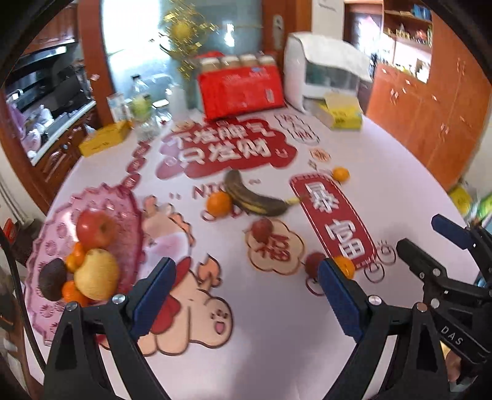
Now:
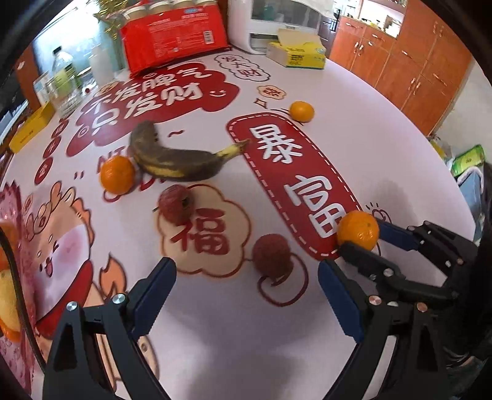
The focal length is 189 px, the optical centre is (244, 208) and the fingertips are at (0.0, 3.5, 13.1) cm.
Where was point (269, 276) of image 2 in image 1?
[312, 277]
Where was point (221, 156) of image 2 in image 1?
[288, 203]
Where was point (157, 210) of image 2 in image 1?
[248, 232]
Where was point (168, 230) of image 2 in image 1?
[253, 244]
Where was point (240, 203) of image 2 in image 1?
[298, 233]
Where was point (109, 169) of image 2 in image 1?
[215, 201]
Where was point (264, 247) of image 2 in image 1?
[311, 260]
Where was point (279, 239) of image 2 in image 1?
[321, 256]
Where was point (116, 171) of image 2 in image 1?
[221, 203]
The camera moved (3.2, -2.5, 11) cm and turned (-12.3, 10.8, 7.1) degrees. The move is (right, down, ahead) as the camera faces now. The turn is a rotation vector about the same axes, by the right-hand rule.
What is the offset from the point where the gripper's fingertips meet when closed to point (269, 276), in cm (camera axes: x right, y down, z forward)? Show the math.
In image 1: (312, 277)
Lens distortion: small
Without the rotation = (312, 277) rotated by (12.3, -10.8, -7.1) degrees = (276, 226)
Parallax in y = 226 − 276 = -50 px
Pixels from centre = 226 − 208 = 18 px
Depth = (focal length × move down − pixels from centre × move ahead) ÷ parallax = (189 × (-2.5) − 18 × 11) ÷ (-50) = (-472.5 − 198) ÷ (-50) = -670.5 ÷ (-50) = 13.4 cm
Right of the camera ≈ 1.8 cm
Down from the camera ≈ 5.0 cm
Offset = (right, down, depth) − fingertips = (1.8, 5.0, 13.4) − (0.0, 3.5, 13.1) = (1.8, 1.5, 0.3) cm
Between the fingers? maybe
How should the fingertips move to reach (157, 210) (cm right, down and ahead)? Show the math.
In image 1: (248, 232)
Lens distortion: too large to triangulate
Depth ≈ 16.4 cm
Right of the camera ≈ -8.1 cm
Down from the camera ≈ 0.1 cm
Offset = (right, down, depth) − fingertips = (-8.1, 0.1, 16.4) − (0.0, 3.5, 13.1) = (-8.1, -3.4, 3.3) cm
Between the fingers? no
